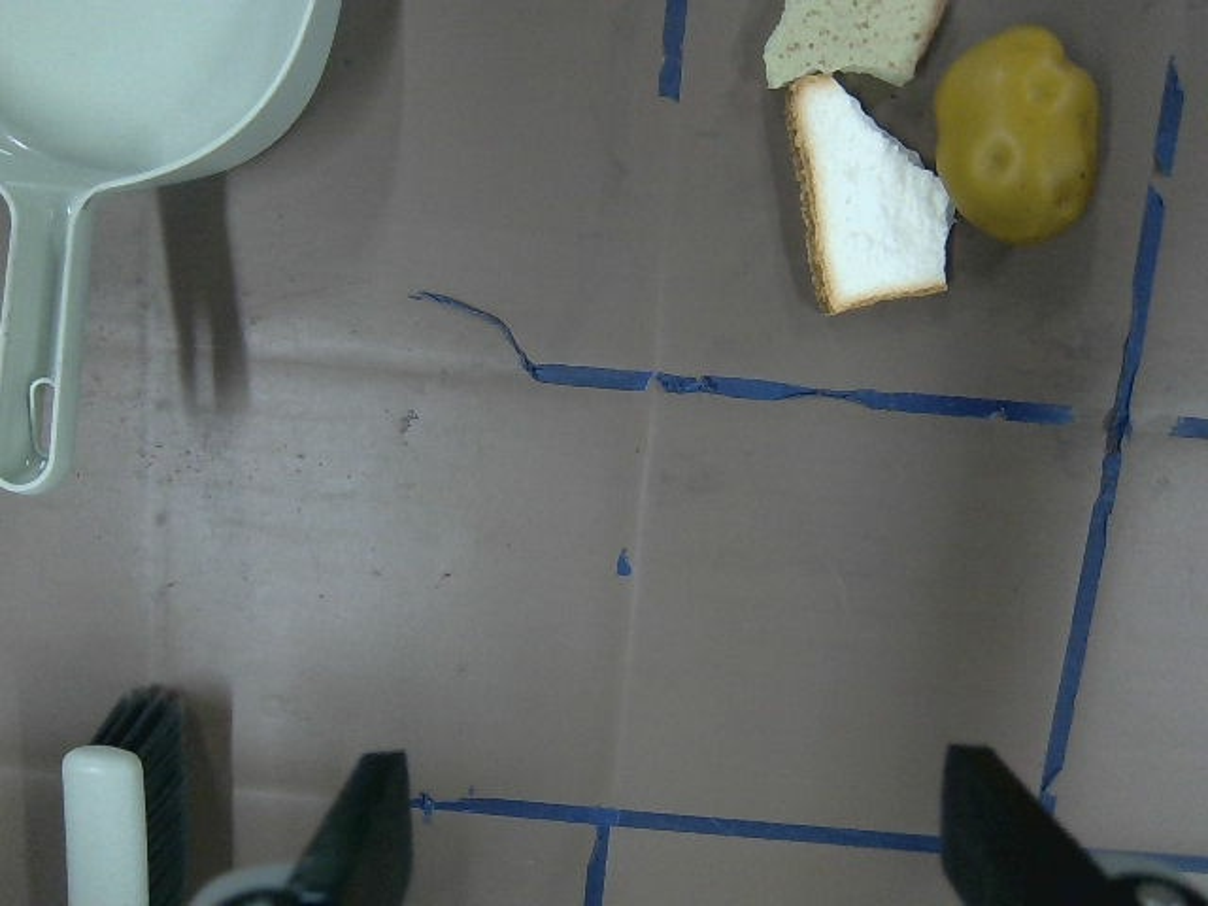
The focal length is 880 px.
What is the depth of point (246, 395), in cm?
44.6
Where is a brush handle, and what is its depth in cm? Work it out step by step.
Pixel: (102, 778)
Endpoints: (67, 828), (144, 824)
Apparent span = √((144 − 67)² + (828 − 824)²) = 77 px
Physical span ≈ 3.8 cm
Depth = focal length × physical span / apparent span = 880 × 3.8 / 77 = 43.4 cm
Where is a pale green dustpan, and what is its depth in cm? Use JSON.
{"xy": [123, 93], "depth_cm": 42.1}
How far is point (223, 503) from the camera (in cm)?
45.5
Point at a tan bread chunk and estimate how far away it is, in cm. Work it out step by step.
Pixel: (878, 38)
Endpoints: (767, 44), (927, 44)
Apparent span = 927 − 767 = 160 px
Physical span ≈ 7.3 cm
Depth = focal length × physical span / apparent span = 880 × 7.3 / 160 = 40.1 cm
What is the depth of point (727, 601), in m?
0.458
